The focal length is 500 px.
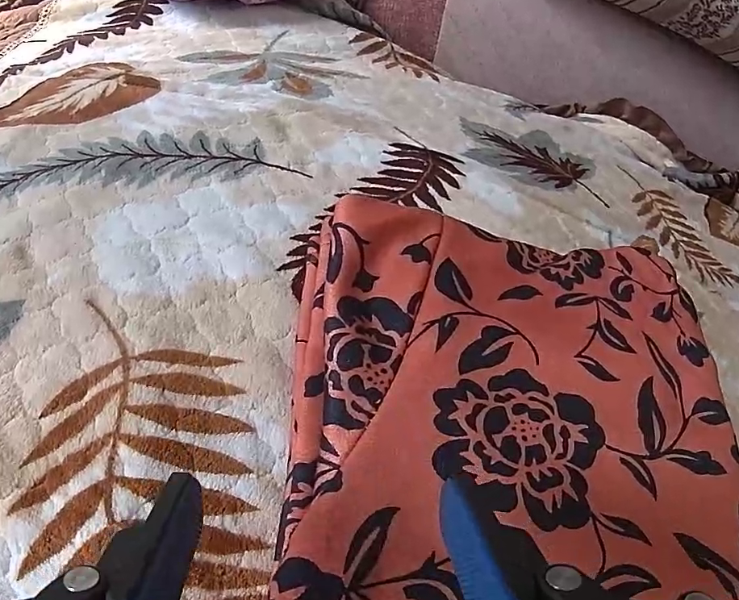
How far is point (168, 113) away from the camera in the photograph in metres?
0.351

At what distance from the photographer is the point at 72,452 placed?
0.551 ft

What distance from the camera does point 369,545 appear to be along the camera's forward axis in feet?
0.478

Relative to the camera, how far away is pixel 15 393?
177 mm

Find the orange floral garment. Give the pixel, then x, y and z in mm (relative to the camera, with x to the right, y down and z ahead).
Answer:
(513,446), at (58, 56, 185)

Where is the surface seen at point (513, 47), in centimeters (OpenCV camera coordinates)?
(18.5, -31.8, 54.9)

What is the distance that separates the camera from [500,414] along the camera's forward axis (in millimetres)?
193

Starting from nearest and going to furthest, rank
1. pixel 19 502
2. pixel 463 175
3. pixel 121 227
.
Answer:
pixel 19 502 < pixel 121 227 < pixel 463 175

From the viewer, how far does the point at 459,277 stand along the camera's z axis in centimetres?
24.0

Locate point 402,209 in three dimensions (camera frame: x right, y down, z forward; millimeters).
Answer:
(18, -48, 258)

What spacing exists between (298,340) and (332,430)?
62mm

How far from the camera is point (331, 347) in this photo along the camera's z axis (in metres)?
0.197

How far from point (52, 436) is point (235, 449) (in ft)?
0.263

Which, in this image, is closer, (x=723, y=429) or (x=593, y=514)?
(x=593, y=514)

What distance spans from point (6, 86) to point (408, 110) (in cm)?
39.0

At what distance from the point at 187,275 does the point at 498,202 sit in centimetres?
24.2

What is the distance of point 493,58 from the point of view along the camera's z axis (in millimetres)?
560

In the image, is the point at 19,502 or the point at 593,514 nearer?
the point at 19,502
